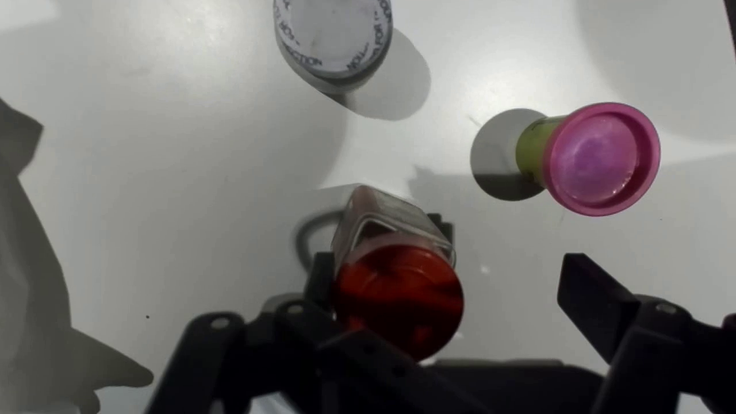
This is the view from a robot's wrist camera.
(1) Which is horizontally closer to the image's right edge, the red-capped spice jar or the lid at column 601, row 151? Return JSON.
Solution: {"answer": "the lid"}
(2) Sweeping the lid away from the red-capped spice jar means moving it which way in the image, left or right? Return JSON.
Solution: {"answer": "right"}
